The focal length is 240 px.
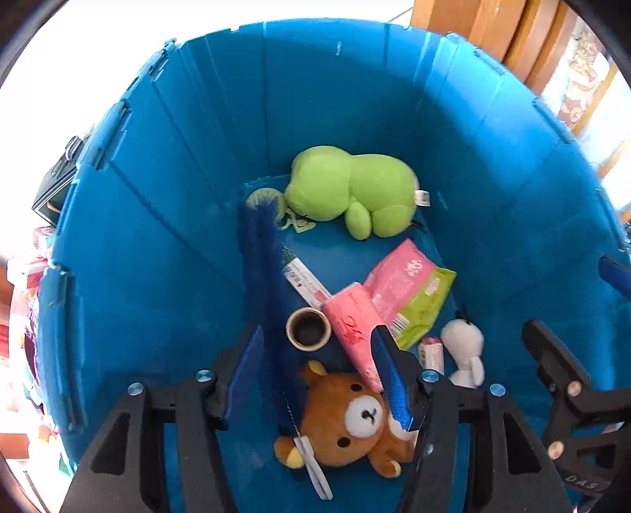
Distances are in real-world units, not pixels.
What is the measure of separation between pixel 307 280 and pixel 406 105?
0.895 feet

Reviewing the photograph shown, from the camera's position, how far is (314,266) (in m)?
0.314

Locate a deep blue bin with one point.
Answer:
(158, 237)

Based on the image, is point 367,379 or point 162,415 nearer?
point 162,415

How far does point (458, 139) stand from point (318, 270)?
24.2 centimetres

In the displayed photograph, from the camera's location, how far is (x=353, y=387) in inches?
9.29

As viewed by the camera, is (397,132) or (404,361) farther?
(397,132)

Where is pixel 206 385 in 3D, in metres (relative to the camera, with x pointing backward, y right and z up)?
(-0.073, -0.039, -0.043)

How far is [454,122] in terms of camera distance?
21.6 centimetres

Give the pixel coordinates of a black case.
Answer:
(59,170)

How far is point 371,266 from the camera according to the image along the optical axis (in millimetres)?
311

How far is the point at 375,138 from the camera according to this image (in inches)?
12.35

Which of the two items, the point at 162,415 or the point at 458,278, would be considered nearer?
the point at 162,415

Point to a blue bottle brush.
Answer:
(260, 253)

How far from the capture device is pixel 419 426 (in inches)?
2.51

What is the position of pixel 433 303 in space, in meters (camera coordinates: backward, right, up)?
(-0.279, 0.150, -0.048)

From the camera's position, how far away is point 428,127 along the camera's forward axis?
0.857 ft

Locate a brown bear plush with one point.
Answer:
(355, 426)

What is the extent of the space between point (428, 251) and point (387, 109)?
204mm

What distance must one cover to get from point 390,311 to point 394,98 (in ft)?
0.903

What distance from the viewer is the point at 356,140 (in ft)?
1.028
